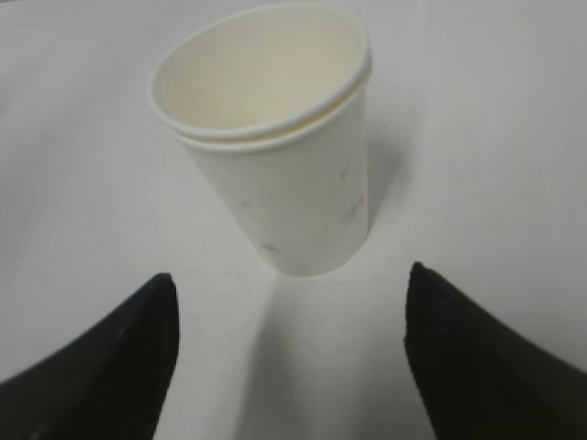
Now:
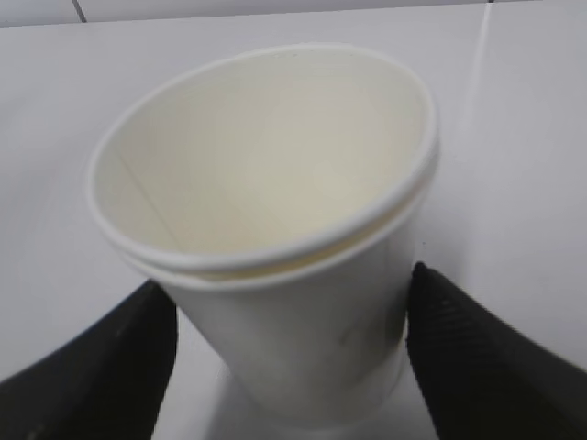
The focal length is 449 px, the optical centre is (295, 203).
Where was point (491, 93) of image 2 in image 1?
[434, 19]
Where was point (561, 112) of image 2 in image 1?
[486, 28]
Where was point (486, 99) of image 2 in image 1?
[431, 24]
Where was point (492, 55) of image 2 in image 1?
out of view
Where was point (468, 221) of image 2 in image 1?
[417, 111]
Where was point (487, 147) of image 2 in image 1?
[431, 59]
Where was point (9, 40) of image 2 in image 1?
[4, 13]
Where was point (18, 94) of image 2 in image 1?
[30, 59]
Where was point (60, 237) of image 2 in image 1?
[107, 160]
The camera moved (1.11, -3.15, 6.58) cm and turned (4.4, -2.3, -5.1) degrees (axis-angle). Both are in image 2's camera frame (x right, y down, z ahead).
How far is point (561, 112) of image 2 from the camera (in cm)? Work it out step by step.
Match in image 1: (486, 28)
Lens distortion: small
With the camera's turn undone = (486, 28) rotated by (-4.4, 2.3, 5.1) degrees = (516, 82)
Parallax in x = 516 - 561 = -45 px
Pixels from centre = 516 - 295 = 221 px
Depth = (focal length * move right - pixels from centre * move ahead) / parallax = (449 * 1.11 - 221 * 6.58) / (-45) = (498.39 - 1454.18) / (-45) = -955.79 / (-45) = 21.2 cm
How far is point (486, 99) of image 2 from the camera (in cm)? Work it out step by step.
Match in image 1: (431, 24)
Lens distortion: small
With the camera's turn undone = (431, 24) rotated by (-4.4, 2.3, 5.1) degrees = (461, 74)
Parallax in x = 461 - 486 = -25 px
Pixels from centre = 461 - 295 = 166 px
Depth = (focal length * move right - pixels from centre * move ahead) / parallax = (449 * 1.11 - 166 * 6.58) / (-25) = (498.39 - 1092.28) / (-25) = -593.89 / (-25) = 23.8 cm
